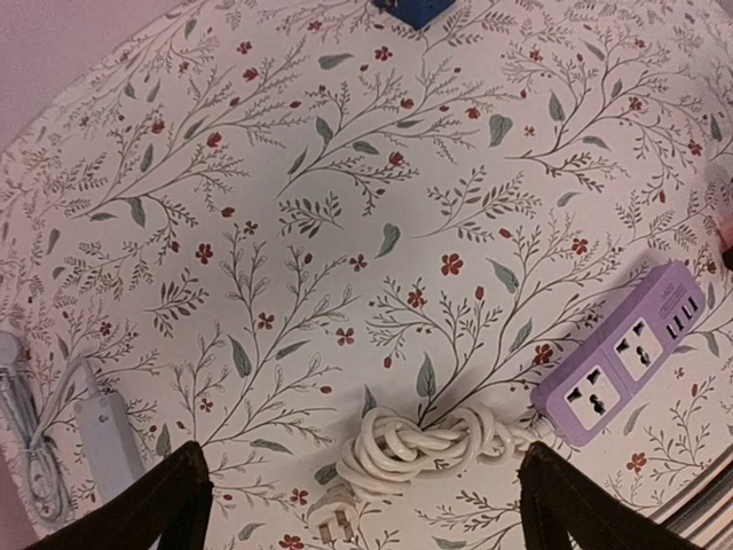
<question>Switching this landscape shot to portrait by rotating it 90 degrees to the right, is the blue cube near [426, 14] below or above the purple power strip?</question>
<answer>above</answer>
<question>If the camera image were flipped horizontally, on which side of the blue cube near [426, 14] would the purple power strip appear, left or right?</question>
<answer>left</answer>
